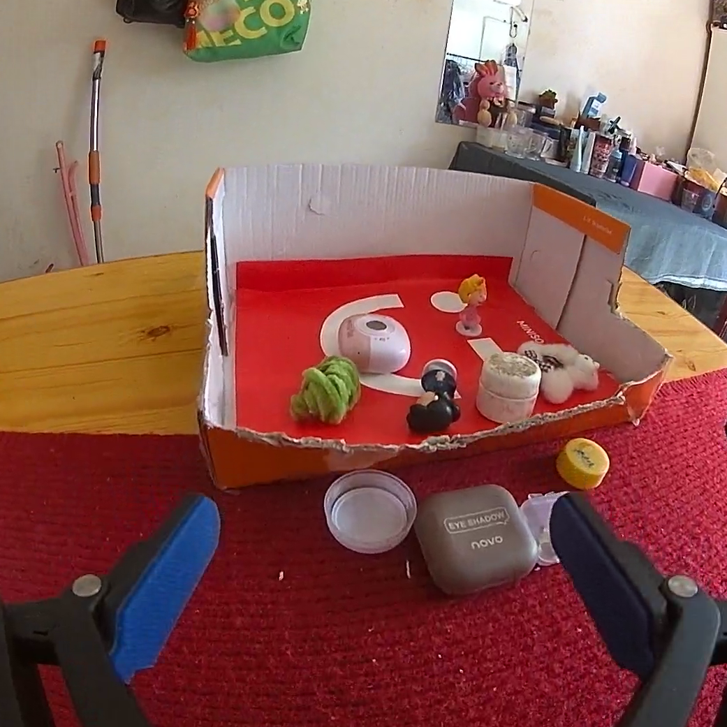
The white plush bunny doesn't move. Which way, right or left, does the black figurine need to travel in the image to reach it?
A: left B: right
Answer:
B
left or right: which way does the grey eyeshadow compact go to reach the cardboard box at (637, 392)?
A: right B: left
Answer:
A
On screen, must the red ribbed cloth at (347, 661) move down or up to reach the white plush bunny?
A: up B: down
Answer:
A
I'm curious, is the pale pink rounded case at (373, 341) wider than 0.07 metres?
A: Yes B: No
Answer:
B
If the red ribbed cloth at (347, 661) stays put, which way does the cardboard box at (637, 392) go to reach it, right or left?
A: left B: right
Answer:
A
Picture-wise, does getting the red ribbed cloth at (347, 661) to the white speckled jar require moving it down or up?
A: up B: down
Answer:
A
